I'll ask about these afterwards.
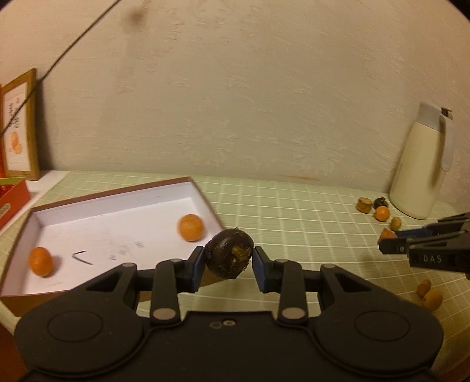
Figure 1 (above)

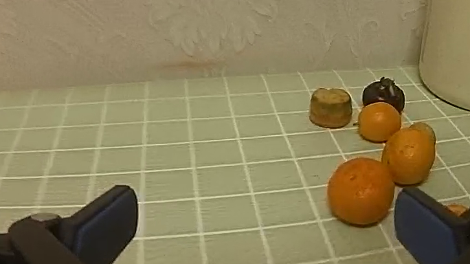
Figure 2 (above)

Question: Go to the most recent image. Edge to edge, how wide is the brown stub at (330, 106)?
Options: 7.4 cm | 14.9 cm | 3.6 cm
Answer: 3.6 cm

